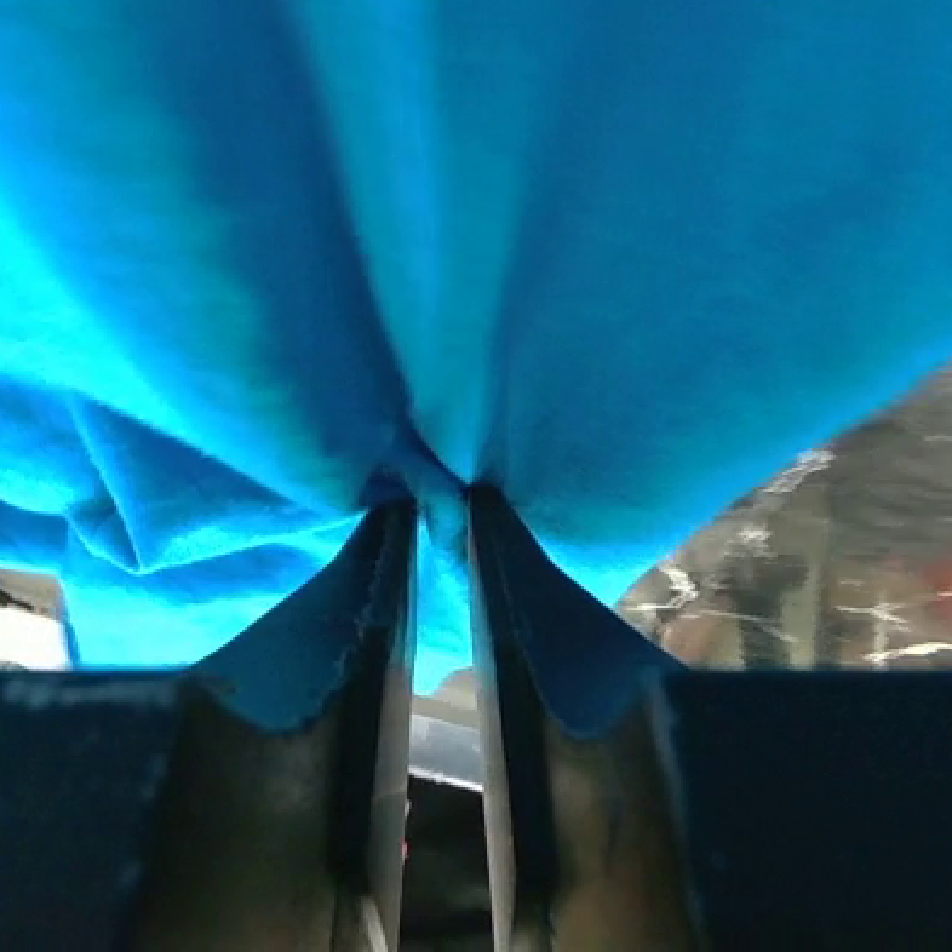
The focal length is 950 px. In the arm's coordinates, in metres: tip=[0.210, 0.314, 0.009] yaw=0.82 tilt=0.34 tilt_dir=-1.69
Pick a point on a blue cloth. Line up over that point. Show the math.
Blue cloth: pixel (182, 175)
Where the gripper would land: (441, 504)
Offset right in the image ≈ -0.025 m
Offset up in the image ≈ 0.068 m
Image right, in the arm's axes = (cos(yaw), sin(yaw)) = (cos(0.82), sin(0.82)) = (0.682, 0.731)
Image up, in the arm's axes = (-sin(yaw), cos(yaw)) = (-0.731, 0.682)
Move = offset right · image right + offset up · image up = -0.025 · (0.682, 0.731) + 0.068 · (-0.731, 0.682) = (-0.067, 0.028) m
Target = tip + move = (0.210, 0.314) + (-0.067, 0.028) = (0.143, 0.342) m
Length of the move = √((-0.067)² + 0.028²) = 0.073 m
Lined up to begin with (within 0.02 m)? 0.073 ≥ 0.02, so no
